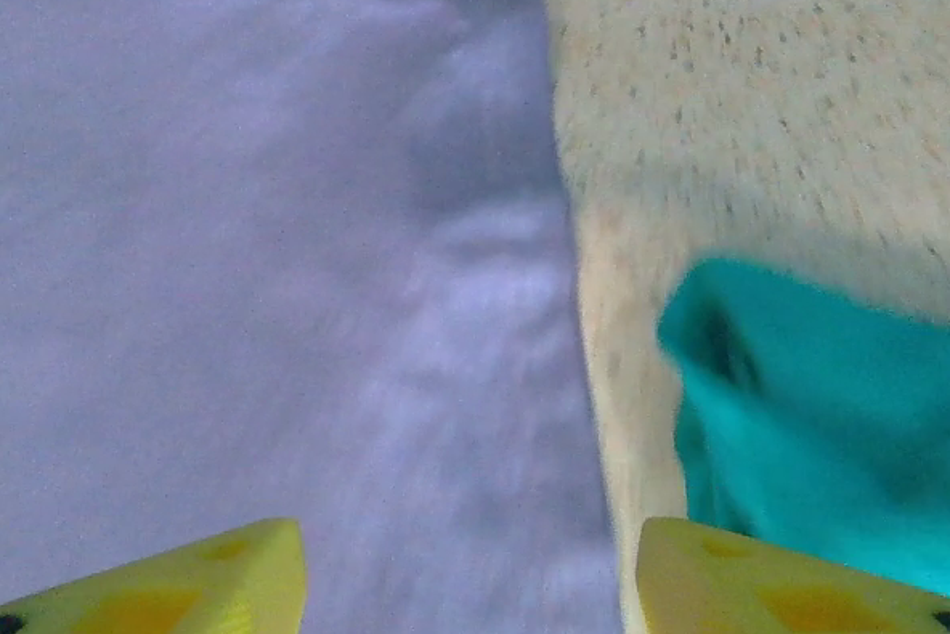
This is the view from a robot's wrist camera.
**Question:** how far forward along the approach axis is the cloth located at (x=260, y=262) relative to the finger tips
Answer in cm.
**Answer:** The axial distance from the jaws to the cloth located at (x=260, y=262) is 12.4 centimetres.

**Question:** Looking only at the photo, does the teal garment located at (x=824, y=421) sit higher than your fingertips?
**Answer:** Yep.

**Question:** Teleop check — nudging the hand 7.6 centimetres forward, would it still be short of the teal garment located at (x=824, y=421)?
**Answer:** nope

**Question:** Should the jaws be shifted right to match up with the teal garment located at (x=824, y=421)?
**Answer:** yep

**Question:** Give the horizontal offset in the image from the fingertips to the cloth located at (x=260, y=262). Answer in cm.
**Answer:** The left/right gap between the gripper fingers and the cloth located at (x=260, y=262) measures 6.8 centimetres left.

